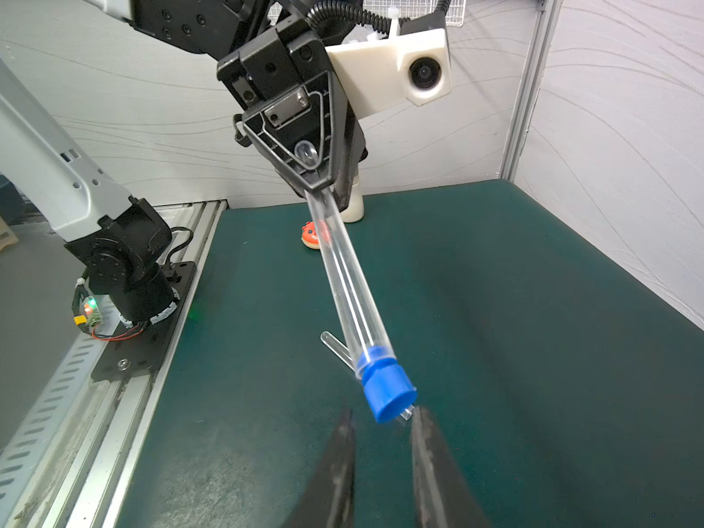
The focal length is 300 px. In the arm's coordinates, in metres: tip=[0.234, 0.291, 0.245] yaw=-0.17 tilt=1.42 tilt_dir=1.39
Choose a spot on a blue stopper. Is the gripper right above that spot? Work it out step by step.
Blue stopper: pixel (389, 393)
Spot straight below the gripper: (382, 426)
Gap right in the picture ≈ 0.001 m
Gap up in the picture ≈ 0.005 m
Picture right, in the arm's axes = (cos(yaw), sin(yaw)) = (cos(-0.17), sin(-0.17)) = (0.986, -0.169)
Picture up, in the arm's axes = (-sin(yaw), cos(yaw)) = (0.169, 0.986)
Move = gap right × picture right + gap up × picture up = 0.001 × (0.986, -0.169) + 0.005 × (0.169, 0.986) = (0.002, 0.005) m
New position = tip + move = (0.234, 0.291) + (0.002, 0.005) = (0.236, 0.296) m
Distance to move = √(0.002² + 0.005²) = 0.005 m
Lined up (within 0.02 m)? 0.005 < 0.02, so yes
